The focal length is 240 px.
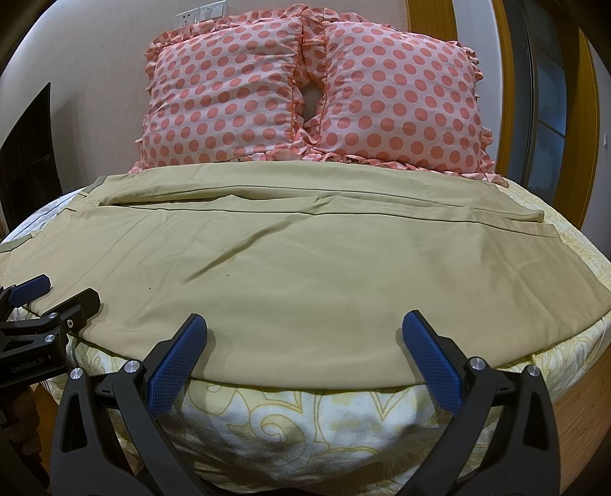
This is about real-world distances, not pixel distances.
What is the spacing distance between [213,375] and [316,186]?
0.232 meters

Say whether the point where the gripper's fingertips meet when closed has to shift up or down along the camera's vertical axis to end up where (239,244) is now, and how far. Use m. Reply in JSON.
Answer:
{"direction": "up", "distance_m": 0.040}

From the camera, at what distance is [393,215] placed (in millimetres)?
213

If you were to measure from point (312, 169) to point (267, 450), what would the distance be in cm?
33.3

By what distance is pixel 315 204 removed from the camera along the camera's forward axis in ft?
0.751

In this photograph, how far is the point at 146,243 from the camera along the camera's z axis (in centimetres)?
18.0

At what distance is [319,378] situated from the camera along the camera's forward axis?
0.087 metres

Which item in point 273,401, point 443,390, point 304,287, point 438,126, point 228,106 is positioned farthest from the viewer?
point 228,106

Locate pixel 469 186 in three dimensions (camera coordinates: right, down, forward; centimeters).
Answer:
(27.7, -10.6, 32.2)

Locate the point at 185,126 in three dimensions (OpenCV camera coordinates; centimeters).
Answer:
(-27.4, -27.9, 43.3)

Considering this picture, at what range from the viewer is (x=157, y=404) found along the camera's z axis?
0.174 feet

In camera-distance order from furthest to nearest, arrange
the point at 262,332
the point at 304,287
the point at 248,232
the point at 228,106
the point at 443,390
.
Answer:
the point at 228,106 → the point at 248,232 → the point at 304,287 → the point at 262,332 → the point at 443,390

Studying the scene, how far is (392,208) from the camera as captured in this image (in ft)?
0.733

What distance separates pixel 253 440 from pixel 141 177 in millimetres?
519

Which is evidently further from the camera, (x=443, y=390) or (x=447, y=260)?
(x=447, y=260)

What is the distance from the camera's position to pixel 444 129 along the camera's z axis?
1.196 feet

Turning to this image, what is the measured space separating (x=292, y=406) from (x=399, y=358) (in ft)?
0.167

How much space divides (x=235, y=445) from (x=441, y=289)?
5.47 inches

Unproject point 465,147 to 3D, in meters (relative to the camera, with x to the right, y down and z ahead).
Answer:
(0.329, -0.210, 0.373)

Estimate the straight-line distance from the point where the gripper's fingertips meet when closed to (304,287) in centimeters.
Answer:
1.6

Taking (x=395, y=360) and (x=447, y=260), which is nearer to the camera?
(x=395, y=360)

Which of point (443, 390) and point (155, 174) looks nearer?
point (443, 390)

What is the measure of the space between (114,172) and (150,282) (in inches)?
32.37

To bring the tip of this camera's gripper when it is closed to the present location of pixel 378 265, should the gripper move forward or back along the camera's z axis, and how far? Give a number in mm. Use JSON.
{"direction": "forward", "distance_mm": 22}

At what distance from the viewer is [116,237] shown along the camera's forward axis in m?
0.194

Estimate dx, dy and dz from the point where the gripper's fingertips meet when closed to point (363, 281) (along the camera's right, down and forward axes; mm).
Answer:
(33, -17, 9)

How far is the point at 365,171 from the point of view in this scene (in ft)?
1.065
